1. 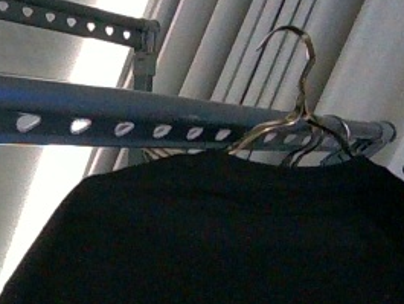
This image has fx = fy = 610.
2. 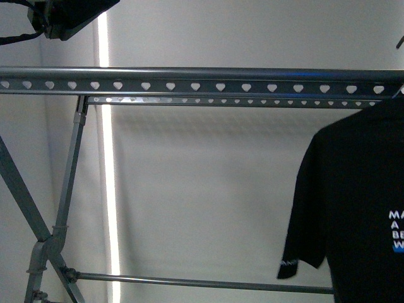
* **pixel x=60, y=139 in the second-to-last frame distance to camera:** 45.6 cm.
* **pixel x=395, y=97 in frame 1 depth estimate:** 110.0 cm.
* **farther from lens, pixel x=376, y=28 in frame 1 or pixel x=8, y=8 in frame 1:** Pixel x=8, y=8 in frame 1.
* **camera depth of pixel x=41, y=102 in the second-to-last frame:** 40.7 cm.
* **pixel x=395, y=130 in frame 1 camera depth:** 107.5 cm.
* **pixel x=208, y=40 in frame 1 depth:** 129.3 cm.
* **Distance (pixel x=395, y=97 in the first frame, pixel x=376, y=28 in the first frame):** 12.5 cm.
